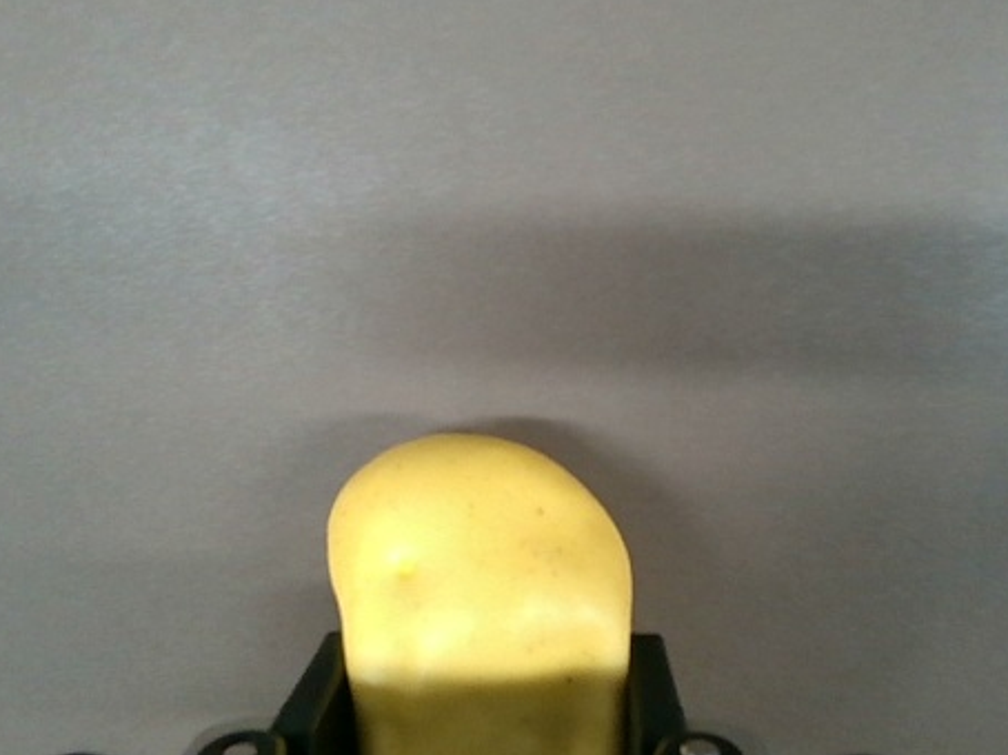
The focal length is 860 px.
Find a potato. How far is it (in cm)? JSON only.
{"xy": [480, 569], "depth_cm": 13.6}
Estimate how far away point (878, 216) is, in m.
0.16
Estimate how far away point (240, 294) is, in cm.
16.4
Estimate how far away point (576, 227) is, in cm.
16.2
